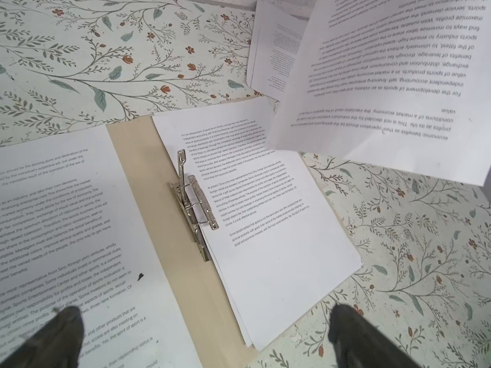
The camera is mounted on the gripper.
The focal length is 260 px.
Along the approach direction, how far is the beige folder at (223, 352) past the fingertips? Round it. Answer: 10 centimeters
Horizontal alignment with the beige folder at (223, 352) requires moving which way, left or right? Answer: Right
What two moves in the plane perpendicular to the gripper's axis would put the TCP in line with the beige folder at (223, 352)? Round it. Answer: 2 centimeters right and 19 centimeters down
